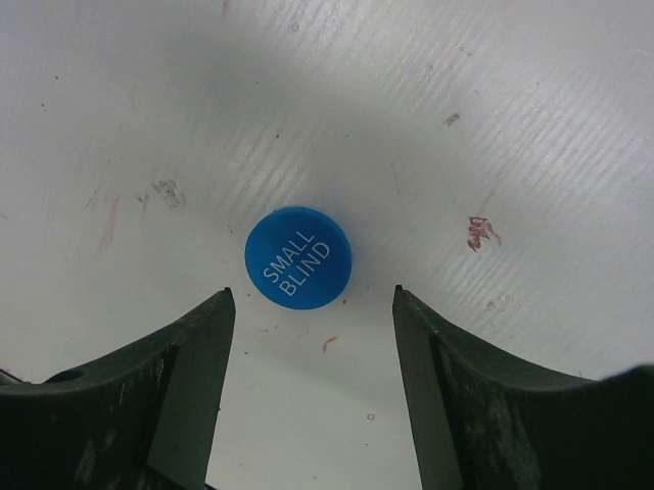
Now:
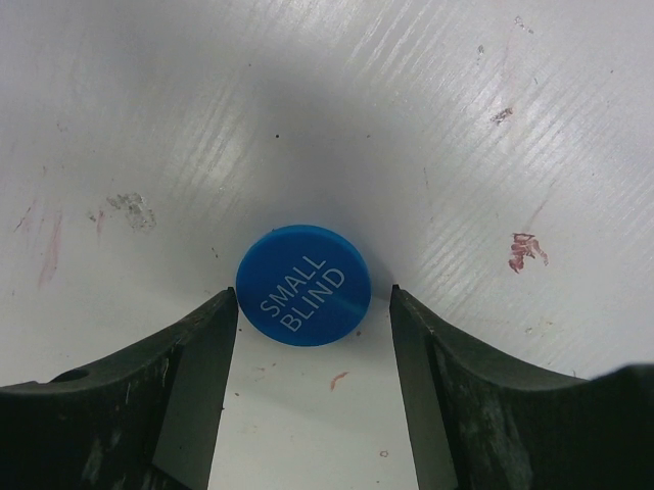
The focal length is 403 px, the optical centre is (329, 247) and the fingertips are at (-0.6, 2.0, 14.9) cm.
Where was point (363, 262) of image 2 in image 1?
[345, 239]
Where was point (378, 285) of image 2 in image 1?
[358, 259]
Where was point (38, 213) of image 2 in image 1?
[101, 195]
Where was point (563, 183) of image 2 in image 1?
[508, 174]
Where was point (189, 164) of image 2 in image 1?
[213, 158]
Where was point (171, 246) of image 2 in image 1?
[197, 222]
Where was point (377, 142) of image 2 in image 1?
[354, 140]
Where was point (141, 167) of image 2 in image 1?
[177, 160]
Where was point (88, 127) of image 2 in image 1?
[141, 129]
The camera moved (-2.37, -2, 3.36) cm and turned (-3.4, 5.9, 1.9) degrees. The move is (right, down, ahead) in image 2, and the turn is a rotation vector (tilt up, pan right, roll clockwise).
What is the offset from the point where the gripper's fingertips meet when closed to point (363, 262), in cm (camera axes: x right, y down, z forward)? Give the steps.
Same point in image 1: (345, 239)
Lens distortion: small
Corrected for the turn = (345, 239) rotated by (3.4, -5.9, -1.9) degrees = (303, 215)
Parallax in x = 303 - 363 = -60 px
Pixels from centre = 303 - 329 = -26 px
Depth = (focal length * move right - pixels from centre * move ahead) / parallax = (403 * (-2.37) - (-26) * 3.36) / (-60) = (-955.11 - (-87.36)) / (-60) = -867.75 / (-60) = 14.5 cm
Right of the camera = (x - centre x) * depth / focal length = (363 - 329) * 14.5 / 403 = 1.2 cm
Down from the camera = (y - centre y) * depth / focal length = (262 - 247) * 14.5 / 403 = 0.5 cm
Offset = (right, down, depth) - fingertips = (1.2, 0.5, 14.5) - (-0.6, 2.0, 14.9) = (1.8, -1.5, -0.4) cm
Is that point where the fingertips would close? maybe
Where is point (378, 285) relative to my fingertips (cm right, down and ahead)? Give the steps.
Same point in image 1: (358, 259)
Lens distortion: small
Corrected for the turn = (358, 259) rotated by (3.4, -5.9, -1.9) degrees = (316, 235)
Parallax in x = 316 - 378 = -62 px
Pixels from centre = 316 - 329 = -13 px
Depth = (focal length * move right - pixels from centre * move ahead) / parallax = (403 * (-2.37) - (-13) * 3.36) / (-62) = (-955.11 - (-43.68)) / (-62) = -911.43 / (-62) = 14.7 cm
Right of the camera = (x - centre x) * depth / focal length = (378 - 329) * 14.7 / 403 = 1.8 cm
Down from the camera = (y - centre y) * depth / focal length = (285 - 247) * 14.7 / 403 = 1.4 cm
Offset = (right, down, depth) - fingertips = (1.8, 1.4, 14.7) - (-0.6, 2.0, 14.9) = (2.4, -0.6, -0.2) cm
Is that point where the fingertips would close? maybe
